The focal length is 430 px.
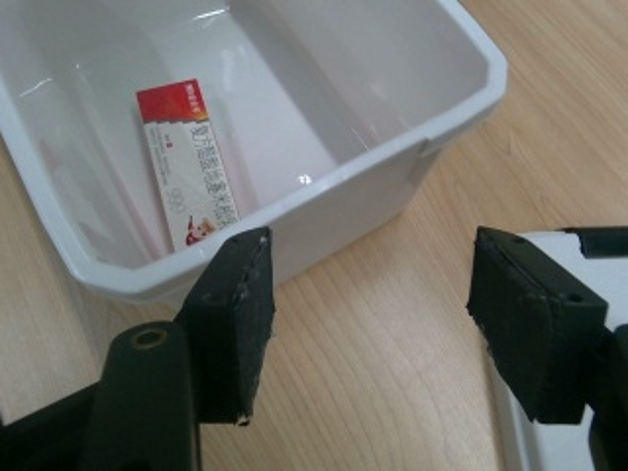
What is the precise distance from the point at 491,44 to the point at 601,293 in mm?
164

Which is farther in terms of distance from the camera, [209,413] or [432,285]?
[432,285]

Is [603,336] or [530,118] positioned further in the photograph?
[530,118]

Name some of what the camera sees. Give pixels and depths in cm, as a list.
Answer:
- small red-and-white carton (189, 161): 25.9 cm

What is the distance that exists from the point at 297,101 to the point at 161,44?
0.11m

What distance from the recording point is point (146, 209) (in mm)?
278

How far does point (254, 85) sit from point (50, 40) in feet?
0.45

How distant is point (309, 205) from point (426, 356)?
0.15 meters

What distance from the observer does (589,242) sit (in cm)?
25.3

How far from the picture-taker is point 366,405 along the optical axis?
24.1cm

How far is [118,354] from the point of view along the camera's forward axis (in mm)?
67

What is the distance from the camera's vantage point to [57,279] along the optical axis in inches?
10.31

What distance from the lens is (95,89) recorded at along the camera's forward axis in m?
0.31

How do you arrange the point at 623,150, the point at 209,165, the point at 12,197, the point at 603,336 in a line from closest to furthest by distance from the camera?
the point at 603,336
the point at 209,165
the point at 12,197
the point at 623,150

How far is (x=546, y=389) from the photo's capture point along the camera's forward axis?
0.232 feet

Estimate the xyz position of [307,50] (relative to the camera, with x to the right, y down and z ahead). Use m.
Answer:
(-0.005, -0.141, 0.324)

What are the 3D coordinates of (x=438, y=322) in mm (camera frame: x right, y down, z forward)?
(77, 54, 259)

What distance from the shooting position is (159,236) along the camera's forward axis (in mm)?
271
